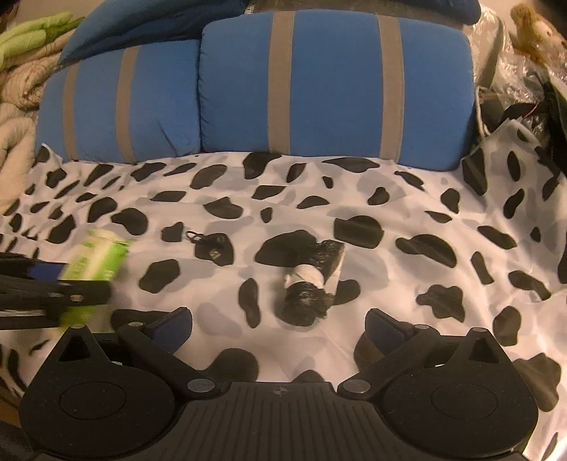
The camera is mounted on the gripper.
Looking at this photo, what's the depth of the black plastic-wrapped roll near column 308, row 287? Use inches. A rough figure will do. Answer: About 10 in.
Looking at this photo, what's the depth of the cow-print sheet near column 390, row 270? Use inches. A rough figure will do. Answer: About 12 in.
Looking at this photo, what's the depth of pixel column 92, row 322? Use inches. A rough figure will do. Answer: About 10 in.
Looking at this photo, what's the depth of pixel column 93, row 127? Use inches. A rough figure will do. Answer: About 20 in.
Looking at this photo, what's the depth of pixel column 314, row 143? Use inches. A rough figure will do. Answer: About 19 in.
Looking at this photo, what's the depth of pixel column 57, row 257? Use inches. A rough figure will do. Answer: About 13 in.
